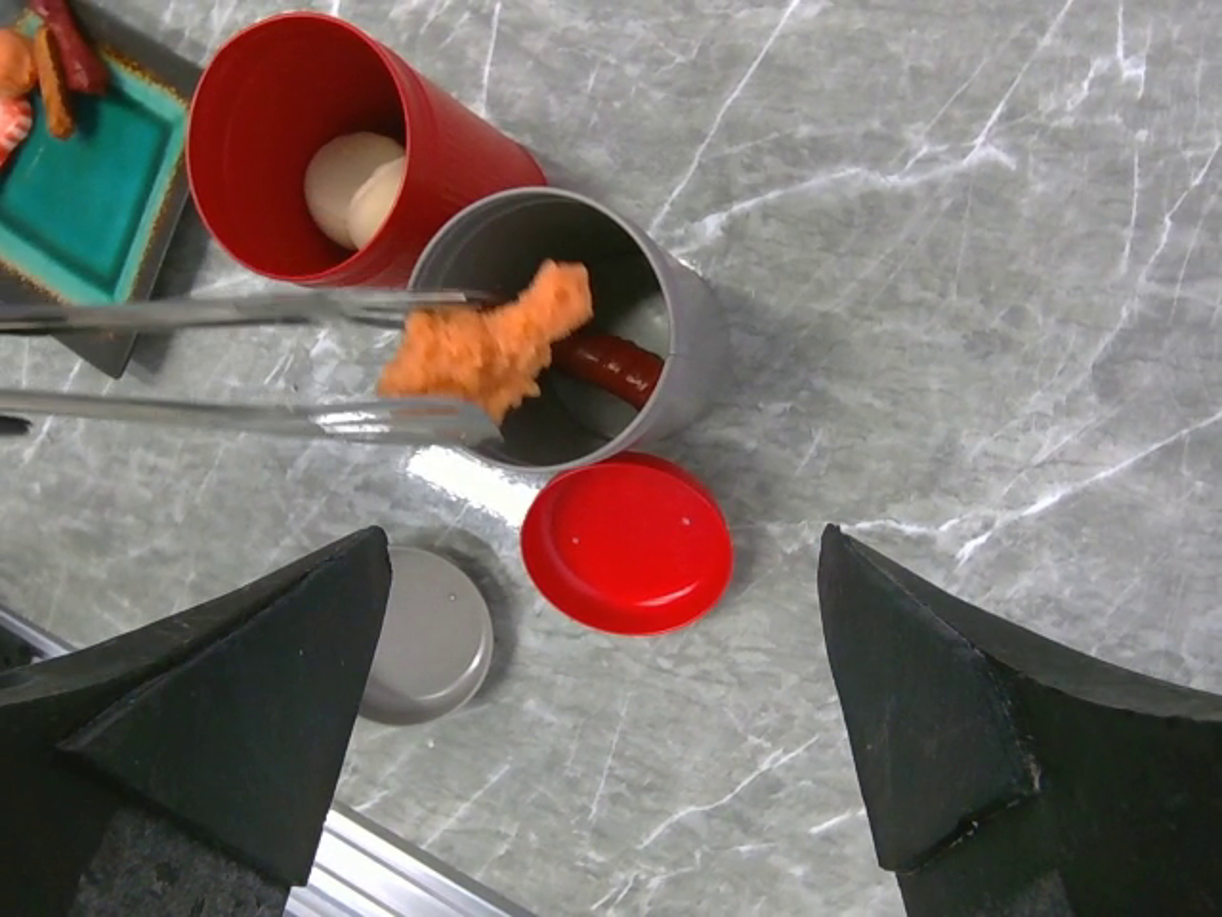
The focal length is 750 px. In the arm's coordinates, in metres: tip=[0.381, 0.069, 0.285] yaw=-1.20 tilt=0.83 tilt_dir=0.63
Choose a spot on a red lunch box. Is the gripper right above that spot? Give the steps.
Red lunch box: at (468, 172)
Where the gripper would land: (753, 450)
Offset right in the image ≈ -0.112 m
Offset up in the image ≈ 0.126 m
Image right, in the arm's axes = (cos(yaw), sin(yaw)) = (cos(-1.20), sin(-1.20)) = (0.362, -0.932)
Image up, in the arm's axes = (-sin(yaw), cos(yaw)) = (0.932, 0.362)
Move = offset right × image right + offset up × image up = -0.112 × (0.362, -0.932) + 0.126 × (0.932, 0.362) = (0.077, 0.150) m
New position = tip + move = (0.381, 0.069) + (0.077, 0.150) = (0.458, 0.219) m
Distance to move = √(0.077² + 0.150²) = 0.169 m
Lined up (within 0.02 m)? 0.169 ≥ 0.02, so no
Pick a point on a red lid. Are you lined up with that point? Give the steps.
Red lid: at (627, 543)
Where the gripper would land: (753, 450)
Offset right in the image ≈ -0.067 m
Offset up in the image ≈ -0.052 m
Image right, in the arm's axes = (cos(yaw), sin(yaw)) = (cos(-1.20), sin(-1.20)) = (0.362, -0.932)
Image up, in the arm's axes = (-sin(yaw), cos(yaw)) = (0.932, 0.362)
Move = offset right × image right + offset up × image up = -0.067 × (0.362, -0.932) + (-0.052) × (0.932, 0.362) = (-0.073, 0.044) m
New position = tip + move = (0.381, 0.069) + (-0.073, 0.044) = (0.308, 0.113) m
Distance to move = √((-0.073)² + 0.044²) = 0.085 m
Lined up (within 0.02 m)? 0.085 ≥ 0.02, so no
